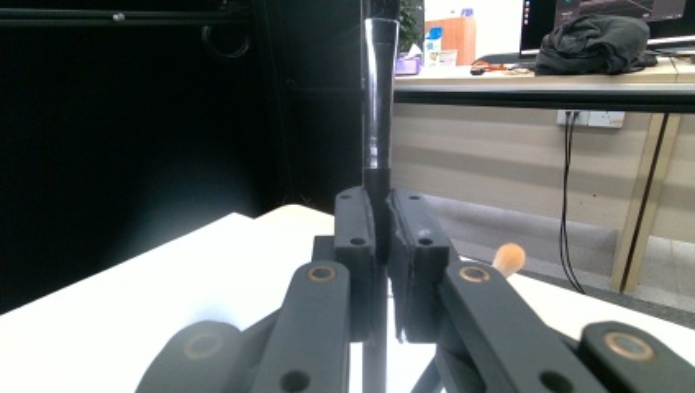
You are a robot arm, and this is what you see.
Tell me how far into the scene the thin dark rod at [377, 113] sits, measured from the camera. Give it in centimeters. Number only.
8.8

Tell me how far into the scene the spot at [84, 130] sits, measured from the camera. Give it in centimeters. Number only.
100.6

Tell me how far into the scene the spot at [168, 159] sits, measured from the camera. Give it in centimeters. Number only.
120.5

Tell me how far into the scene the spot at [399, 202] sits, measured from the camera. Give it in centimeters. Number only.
9.0

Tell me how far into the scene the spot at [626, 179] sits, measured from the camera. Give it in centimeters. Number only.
110.0

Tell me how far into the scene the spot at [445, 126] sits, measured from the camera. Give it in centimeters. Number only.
140.2

